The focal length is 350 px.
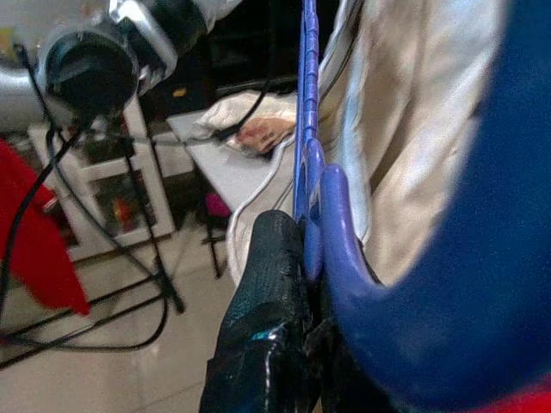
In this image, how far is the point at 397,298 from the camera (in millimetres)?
63

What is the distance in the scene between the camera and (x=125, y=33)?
0.28 m

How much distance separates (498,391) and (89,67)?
0.983 feet

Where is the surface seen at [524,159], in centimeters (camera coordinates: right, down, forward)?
(3.6, -0.6, 5.0)

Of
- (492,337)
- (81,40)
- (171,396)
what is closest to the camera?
(492,337)

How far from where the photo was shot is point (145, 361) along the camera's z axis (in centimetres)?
113.1

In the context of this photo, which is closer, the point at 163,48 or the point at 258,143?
the point at 163,48

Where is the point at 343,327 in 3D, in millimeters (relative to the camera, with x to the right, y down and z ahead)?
(13, 24, 68)

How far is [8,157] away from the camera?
2.730 ft

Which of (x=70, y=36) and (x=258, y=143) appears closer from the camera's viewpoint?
(x=70, y=36)

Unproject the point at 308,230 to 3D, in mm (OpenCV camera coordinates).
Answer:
(8, 6, 81)

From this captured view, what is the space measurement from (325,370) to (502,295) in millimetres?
36

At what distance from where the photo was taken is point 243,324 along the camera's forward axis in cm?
6.4

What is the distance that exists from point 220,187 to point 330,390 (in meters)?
0.61

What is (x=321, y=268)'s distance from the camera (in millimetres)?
73

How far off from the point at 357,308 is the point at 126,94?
276mm

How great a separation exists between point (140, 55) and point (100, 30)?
3.6cm

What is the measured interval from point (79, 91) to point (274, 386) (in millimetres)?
284

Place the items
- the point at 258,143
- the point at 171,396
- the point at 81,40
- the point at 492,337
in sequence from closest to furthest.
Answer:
the point at 492,337 → the point at 81,40 → the point at 258,143 → the point at 171,396

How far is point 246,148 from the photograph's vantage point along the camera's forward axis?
2.456ft

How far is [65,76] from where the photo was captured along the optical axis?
0.851 ft

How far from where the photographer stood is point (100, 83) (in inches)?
10.61

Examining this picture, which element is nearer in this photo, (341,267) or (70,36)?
(341,267)
